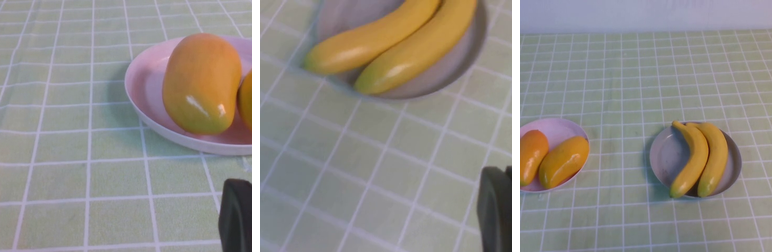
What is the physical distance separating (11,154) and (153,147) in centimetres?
12.4

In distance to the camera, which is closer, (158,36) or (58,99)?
(58,99)

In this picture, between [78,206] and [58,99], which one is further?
[58,99]

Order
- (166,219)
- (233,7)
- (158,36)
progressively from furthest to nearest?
(233,7) > (158,36) > (166,219)

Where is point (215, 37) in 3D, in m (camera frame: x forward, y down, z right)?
(0.321, -0.081, 0.082)

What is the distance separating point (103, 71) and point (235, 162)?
18.4 centimetres

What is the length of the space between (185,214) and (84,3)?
1.331 feet

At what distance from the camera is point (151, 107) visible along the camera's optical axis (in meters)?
0.339

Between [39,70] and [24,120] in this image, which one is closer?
[24,120]

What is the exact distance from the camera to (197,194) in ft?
0.855

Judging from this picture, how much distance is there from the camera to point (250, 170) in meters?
0.277

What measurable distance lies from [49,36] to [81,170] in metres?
0.251

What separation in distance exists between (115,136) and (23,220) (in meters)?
0.109

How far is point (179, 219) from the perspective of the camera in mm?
245

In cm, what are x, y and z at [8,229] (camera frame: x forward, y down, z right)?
(24.3, 7.3, -8.3)

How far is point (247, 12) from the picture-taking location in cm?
49.7

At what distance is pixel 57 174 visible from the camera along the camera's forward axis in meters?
0.280

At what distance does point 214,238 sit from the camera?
0.765 feet

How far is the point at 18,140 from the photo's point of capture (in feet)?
1.022

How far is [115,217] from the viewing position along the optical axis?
248 millimetres

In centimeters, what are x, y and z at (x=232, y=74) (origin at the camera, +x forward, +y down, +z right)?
(29.2, -4.3, 8.9)

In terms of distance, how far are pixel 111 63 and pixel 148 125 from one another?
0.429 ft

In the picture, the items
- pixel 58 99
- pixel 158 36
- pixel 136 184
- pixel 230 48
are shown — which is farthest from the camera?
pixel 158 36
